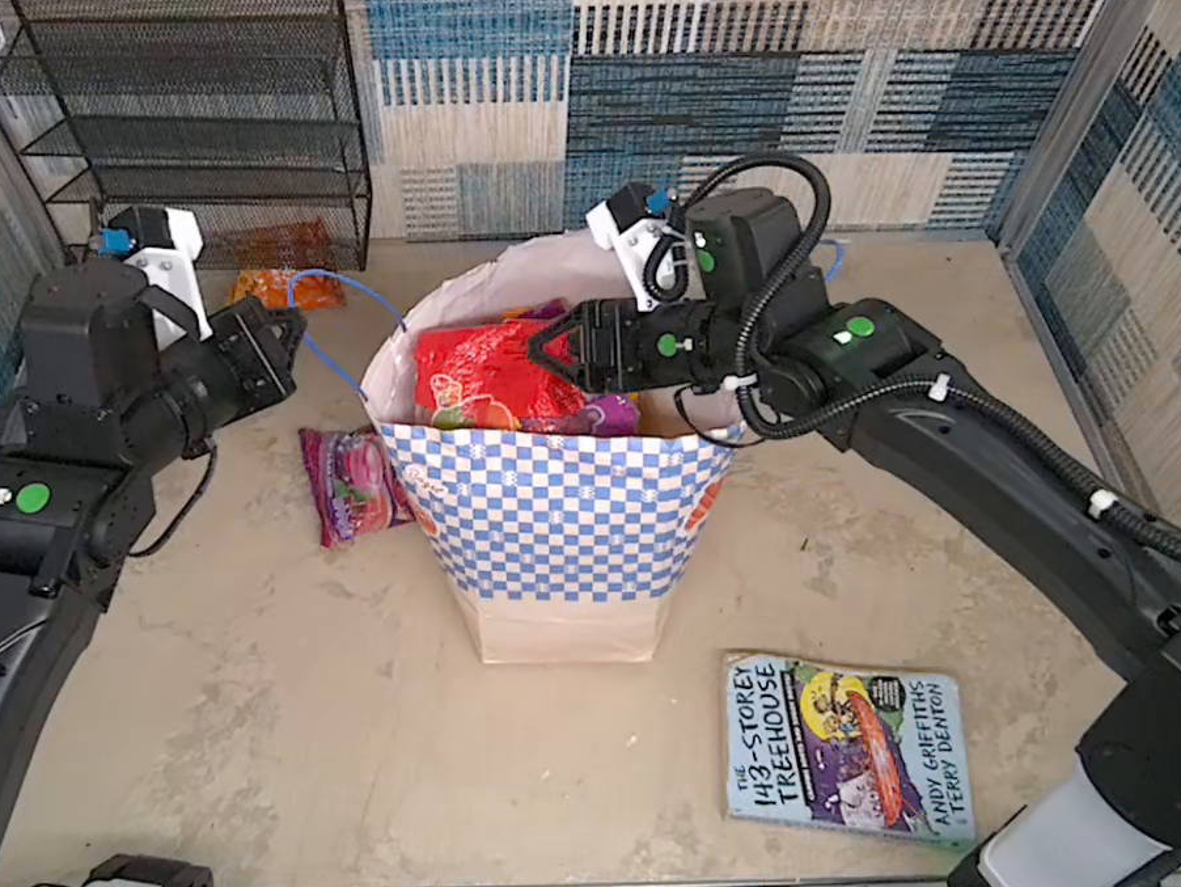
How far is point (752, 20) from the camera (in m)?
1.060
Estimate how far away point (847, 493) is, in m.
1.019
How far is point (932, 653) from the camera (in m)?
0.914
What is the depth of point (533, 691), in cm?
88.3
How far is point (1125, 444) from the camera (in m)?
1.077
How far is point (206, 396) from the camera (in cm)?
59.1
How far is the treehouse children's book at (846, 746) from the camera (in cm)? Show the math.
Endpoints: (725, 734), (966, 757)
True size ~ 19.7 cm
Size in the image = sqrt((966 - 725)**2 + (757 - 734)**2) = 242 px
Focal length ~ 990 px
Depth = focal length * true size / size in the image = 990 * 19.7 / 242 = 80.6 cm
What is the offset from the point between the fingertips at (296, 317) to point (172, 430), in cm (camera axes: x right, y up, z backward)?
-4.2, -6.8, 14.5
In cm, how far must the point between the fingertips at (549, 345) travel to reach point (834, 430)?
26.0
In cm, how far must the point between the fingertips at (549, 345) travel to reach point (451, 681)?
33.4
